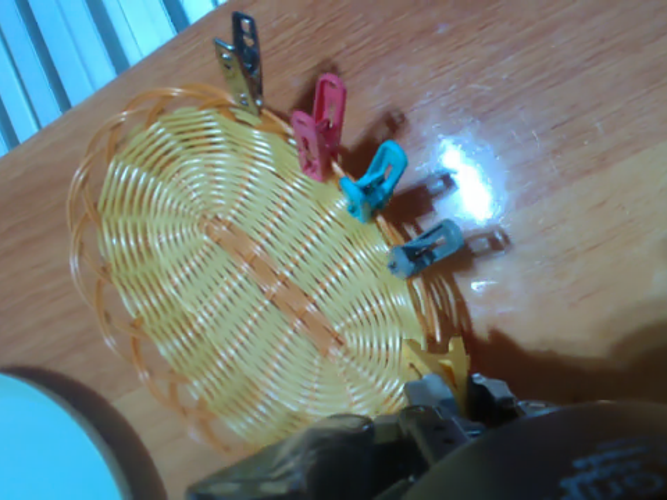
Between the spot at pixel (336, 170) and the spot at pixel (53, 75), the one more in the foreground is the spot at pixel (336, 170).
Looking at the spot at pixel (442, 122) and the spot at pixel (381, 196), the camera sits closer to the spot at pixel (381, 196).
The distance from the camera to the spot at pixel (11, 153) is thirty-nine centimetres.
From the lens, the spot at pixel (199, 24) is about thirty-four centimetres away.
